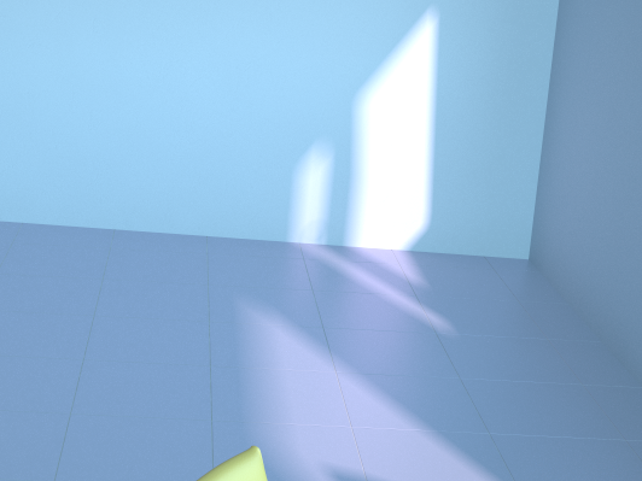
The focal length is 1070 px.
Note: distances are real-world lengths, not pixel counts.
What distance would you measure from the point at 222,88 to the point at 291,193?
52 centimetres

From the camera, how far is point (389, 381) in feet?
10.8

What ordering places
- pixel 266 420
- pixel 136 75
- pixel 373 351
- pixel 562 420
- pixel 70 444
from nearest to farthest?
pixel 70 444
pixel 266 420
pixel 562 420
pixel 373 351
pixel 136 75

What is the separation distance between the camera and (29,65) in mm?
4215

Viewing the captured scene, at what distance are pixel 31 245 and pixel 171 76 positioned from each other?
34.5 inches

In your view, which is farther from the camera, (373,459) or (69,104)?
(69,104)

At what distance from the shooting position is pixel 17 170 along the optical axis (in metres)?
4.34

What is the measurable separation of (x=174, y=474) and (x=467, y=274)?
1.98 metres

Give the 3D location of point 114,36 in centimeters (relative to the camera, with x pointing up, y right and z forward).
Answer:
(81, -82, 421)

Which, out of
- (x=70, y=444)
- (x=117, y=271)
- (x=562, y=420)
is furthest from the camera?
(x=117, y=271)

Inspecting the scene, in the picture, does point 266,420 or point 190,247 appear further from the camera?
point 190,247

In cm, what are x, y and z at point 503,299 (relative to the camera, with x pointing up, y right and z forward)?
(-22, 68, 409)

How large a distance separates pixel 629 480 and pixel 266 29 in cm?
228

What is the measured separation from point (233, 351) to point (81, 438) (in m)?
0.74

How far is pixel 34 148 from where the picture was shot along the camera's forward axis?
4.32 m

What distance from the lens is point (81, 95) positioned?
4262 mm

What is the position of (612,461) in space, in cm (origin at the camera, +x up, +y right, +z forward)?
(-60, 78, 296)

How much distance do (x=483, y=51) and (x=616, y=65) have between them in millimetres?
724

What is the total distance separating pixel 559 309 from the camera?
405cm

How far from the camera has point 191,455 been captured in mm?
2744

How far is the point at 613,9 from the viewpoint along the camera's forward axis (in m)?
3.85

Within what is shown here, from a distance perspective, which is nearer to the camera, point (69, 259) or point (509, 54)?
point (69, 259)

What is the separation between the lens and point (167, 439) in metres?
2.81
